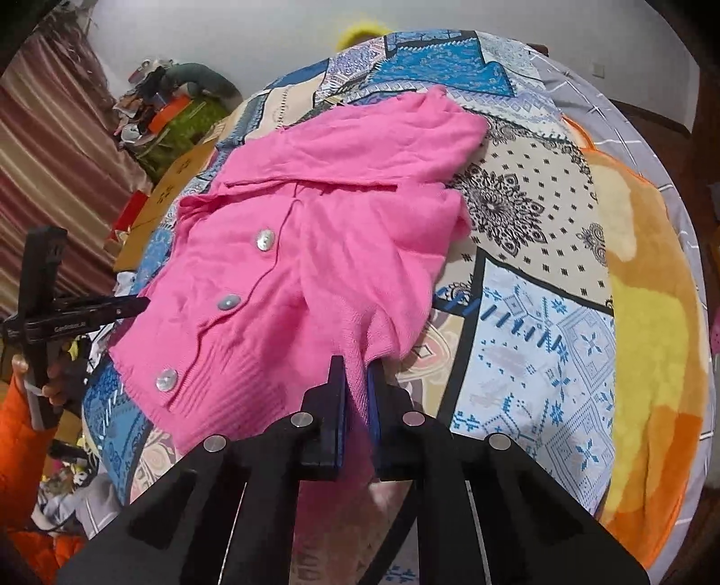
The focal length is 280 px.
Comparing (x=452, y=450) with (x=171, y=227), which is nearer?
(x=452, y=450)

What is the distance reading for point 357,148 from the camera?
0.23 metres

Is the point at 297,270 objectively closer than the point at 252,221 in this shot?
Yes

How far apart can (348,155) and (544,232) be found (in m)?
0.18

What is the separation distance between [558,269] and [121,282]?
40.22 inches

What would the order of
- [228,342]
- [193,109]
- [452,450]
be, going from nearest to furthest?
[452,450], [228,342], [193,109]

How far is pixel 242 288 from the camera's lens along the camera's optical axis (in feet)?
0.54

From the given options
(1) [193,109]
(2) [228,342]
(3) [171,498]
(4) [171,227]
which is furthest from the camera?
(1) [193,109]

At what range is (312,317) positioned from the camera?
0.14 meters

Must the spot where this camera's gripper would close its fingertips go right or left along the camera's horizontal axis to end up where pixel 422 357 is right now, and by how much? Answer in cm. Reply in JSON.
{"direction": "right", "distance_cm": 3.2}

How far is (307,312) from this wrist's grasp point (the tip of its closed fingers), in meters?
0.04

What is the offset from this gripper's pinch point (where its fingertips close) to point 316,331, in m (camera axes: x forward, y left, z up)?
(0.010, 0.019, 0.020)

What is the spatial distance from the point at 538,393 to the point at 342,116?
1.072 ft

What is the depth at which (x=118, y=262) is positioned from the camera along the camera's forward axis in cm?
68.0

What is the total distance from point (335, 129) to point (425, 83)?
0.21 metres

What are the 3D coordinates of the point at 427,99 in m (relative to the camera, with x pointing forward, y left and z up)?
(0.245, -0.085, 0.224)

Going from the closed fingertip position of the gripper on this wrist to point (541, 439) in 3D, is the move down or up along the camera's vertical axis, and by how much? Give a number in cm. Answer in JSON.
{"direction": "down", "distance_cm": 3.2}

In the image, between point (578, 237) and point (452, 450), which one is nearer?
point (452, 450)

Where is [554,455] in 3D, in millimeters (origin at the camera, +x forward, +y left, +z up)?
(93, -101, -78)

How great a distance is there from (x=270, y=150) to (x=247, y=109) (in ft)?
1.68

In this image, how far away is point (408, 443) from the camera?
7.1 centimetres

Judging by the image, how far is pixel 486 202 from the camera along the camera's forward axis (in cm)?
20.6

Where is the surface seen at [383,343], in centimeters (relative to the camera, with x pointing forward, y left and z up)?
(12.0, -1.4, -1.9)

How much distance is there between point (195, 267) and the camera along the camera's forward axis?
199 millimetres

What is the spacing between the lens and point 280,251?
0.573 ft

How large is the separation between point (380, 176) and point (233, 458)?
217mm

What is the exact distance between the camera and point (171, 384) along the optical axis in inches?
4.61
